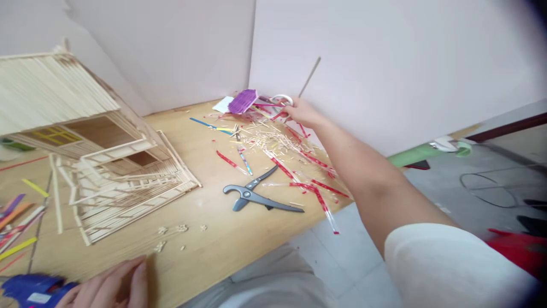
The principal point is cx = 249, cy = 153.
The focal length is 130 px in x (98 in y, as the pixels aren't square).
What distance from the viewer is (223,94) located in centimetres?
58.8

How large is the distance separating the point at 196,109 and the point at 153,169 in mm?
335

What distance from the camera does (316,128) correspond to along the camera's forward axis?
1.004ft

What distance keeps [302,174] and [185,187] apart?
1.019 ft

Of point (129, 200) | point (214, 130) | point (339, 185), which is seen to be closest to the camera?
point (129, 200)

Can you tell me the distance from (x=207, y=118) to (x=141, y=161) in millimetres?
279

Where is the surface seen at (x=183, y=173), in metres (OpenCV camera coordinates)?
(-0.175, 0.070, 0.355)

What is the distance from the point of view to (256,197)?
316 mm

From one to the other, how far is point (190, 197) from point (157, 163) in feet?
0.522

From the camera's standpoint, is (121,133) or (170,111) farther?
(170,111)

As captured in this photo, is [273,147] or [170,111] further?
[170,111]

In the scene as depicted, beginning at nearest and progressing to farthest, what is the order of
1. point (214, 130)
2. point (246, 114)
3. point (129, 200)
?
1. point (129, 200)
2. point (214, 130)
3. point (246, 114)

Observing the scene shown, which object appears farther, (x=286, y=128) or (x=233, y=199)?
(x=286, y=128)

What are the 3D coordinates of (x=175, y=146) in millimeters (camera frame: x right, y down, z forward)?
(-230, -30, 417)

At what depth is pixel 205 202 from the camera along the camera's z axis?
12.47 inches

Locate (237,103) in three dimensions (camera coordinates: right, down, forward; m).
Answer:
(-0.047, -0.245, 0.496)

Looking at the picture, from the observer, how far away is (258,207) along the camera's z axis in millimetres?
310

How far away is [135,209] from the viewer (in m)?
0.298

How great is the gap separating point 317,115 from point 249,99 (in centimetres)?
24.6

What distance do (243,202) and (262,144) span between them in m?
0.233

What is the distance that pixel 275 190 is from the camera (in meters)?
0.343

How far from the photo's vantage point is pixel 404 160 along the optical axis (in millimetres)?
301

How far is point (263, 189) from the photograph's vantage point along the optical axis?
0.342m
